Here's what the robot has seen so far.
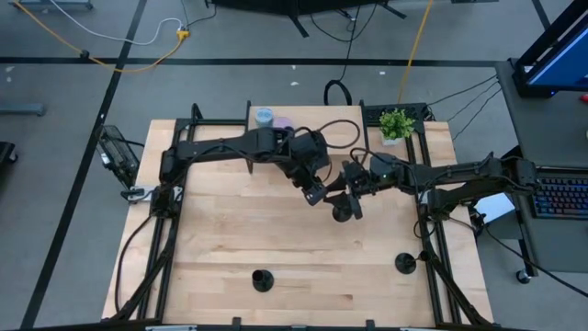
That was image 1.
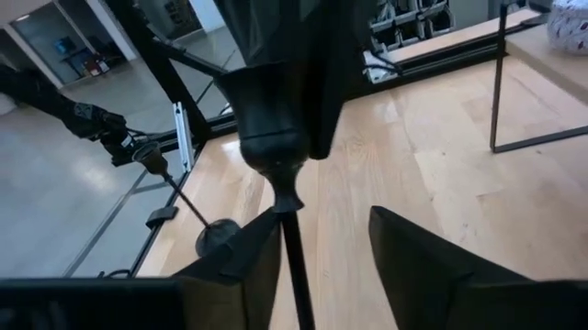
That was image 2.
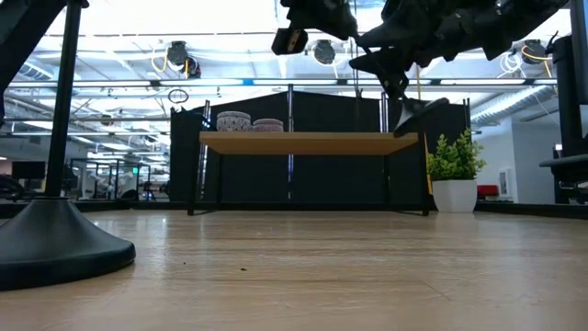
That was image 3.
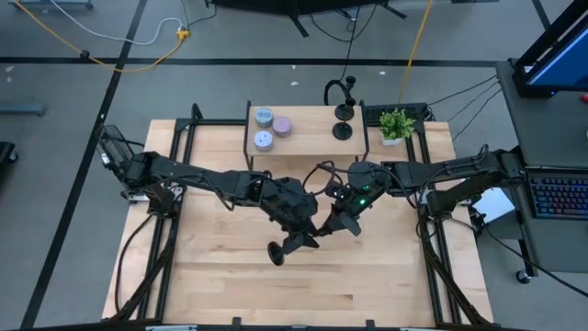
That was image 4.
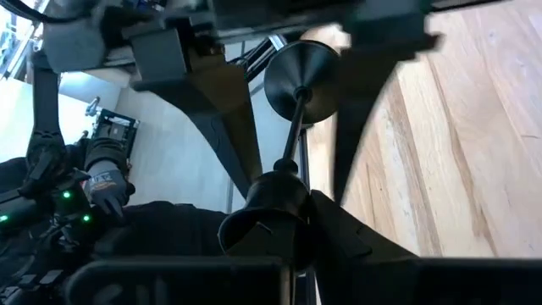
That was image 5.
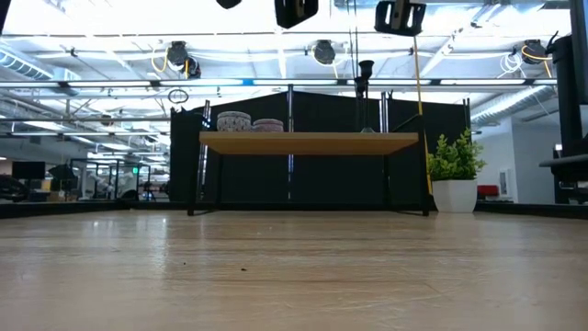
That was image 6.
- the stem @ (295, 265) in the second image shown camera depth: 99 millimeters
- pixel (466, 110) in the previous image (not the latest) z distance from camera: 309 millimeters
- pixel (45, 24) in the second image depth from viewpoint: 4197 millimeters
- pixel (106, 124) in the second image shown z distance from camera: 721 millimeters
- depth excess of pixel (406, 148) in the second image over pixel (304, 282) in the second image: 342 millimeters
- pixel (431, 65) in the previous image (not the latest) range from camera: 358 millimeters
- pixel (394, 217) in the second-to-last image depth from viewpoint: 341 millimeters
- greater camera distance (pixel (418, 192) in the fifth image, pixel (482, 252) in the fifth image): pixel (418, 192) in the fifth image
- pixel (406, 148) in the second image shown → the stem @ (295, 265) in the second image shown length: 385 millimeters
